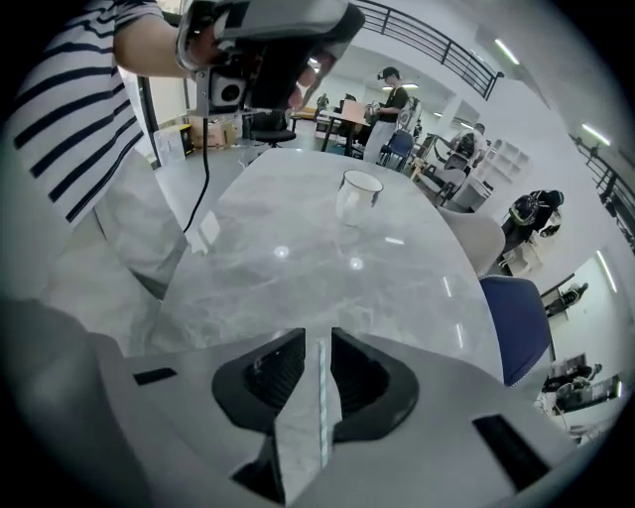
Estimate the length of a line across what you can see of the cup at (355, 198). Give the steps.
Physical size ≈ 6.6 cm
Opposite edges: (339, 190), (372, 207)
Size in pixels = √((372 - 339)² + (207 - 190)²) = 37 px
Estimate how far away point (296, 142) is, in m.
2.635
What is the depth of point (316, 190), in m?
0.361
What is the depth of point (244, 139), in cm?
234.5
